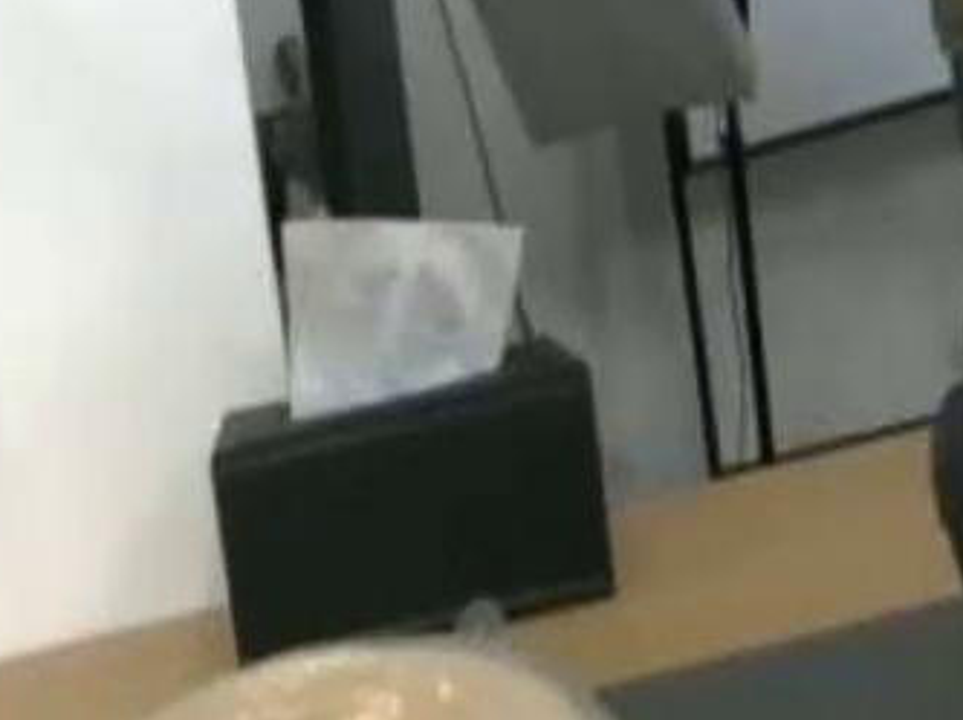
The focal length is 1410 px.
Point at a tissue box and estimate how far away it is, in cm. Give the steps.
Pixel: (391, 516)
Edges: (222, 531), (600, 464)
Span in pixels = √((600 - 222)² + (531 - 464)²) = 384 px
Physical span ≈ 19.1 cm
Distance from the camera = focal length · physical span / span in pixels = 1410 · 19.1 / 384 = 70.1 cm
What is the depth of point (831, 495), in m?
0.771
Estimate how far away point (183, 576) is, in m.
0.870
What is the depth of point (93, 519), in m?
0.868
